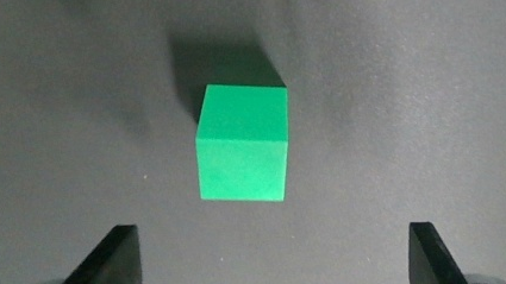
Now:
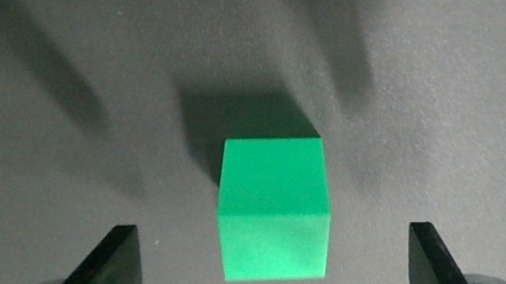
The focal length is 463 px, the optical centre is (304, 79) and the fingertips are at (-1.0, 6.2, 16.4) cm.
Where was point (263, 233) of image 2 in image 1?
[233, 157]
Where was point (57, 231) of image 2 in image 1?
[62, 161]
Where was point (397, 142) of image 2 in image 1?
[350, 95]
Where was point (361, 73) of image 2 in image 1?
[319, 33]
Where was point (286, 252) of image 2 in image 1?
[251, 176]
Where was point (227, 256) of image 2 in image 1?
[203, 174]
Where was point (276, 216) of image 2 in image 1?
[244, 141]
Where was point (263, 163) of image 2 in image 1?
[237, 103]
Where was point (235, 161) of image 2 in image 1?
[213, 101]
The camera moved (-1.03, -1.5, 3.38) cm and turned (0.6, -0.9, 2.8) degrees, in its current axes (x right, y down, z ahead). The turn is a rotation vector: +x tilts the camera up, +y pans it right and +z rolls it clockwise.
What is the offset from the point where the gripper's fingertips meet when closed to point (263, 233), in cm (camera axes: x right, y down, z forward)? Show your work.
In image 1: (233, 157)
Lens distortion: small
With the camera's turn undone = (233, 157) rotated by (-0.6, 0.9, -2.8) degrees = (244, 165)
Parallax in y = 165 - 233 = -68 px
Pixels from centre = 165 - 79 = 86 px
Depth = (focal length * move down - pixels from centre * move ahead) / parallax = (463 * (-1.5) - 86 * 3.38) / (-68) = (-694.5 - 290.68) / (-68) = -985.18 / (-68) = 14.5 cm
Right of the camera = (x - centre x) * depth / focal length = (263 - 304) * 14.5 / 463 = -1.3 cm
Down from the camera = (y - centre y) * depth / focal length = (233 - 79) * 14.5 / 463 = 4.8 cm
Offset = (right, down, depth) - fingertips = (-1.3, 4.8, 14.5) - (-1.0, 6.2, 16.4) = (-0.3, -1.4, -1.9) cm
If I closed now, would that point be between the fingertips? maybe
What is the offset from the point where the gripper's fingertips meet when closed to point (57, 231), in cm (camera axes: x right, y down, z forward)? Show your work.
In image 1: (62, 161)
Lens distortion: small
With the camera's turn undone = (62, 161) rotated by (-0.6, 0.9, -2.8) degrees = (75, 177)
Parallax in y = 177 - 231 = -54 px
Pixels from centre = 177 - 79 = 98 px
Depth = (focal length * move down - pixels from centre * move ahead) / parallax = (463 * (-1.5) - 98 * 3.38) / (-54) = (-694.5 - 331.24) / (-54) = -1025.74 / (-54) = 19.0 cm
Right of the camera ~ -10.3 cm
Down from the camera ~ 6.3 cm
Offset = (right, down, depth) - fingertips = (-10.3, 6.3, 19.0) - (-1.0, 6.2, 16.4) = (-9.3, 0.1, 2.6) cm
If I closed now, would that point be between the fingertips? no
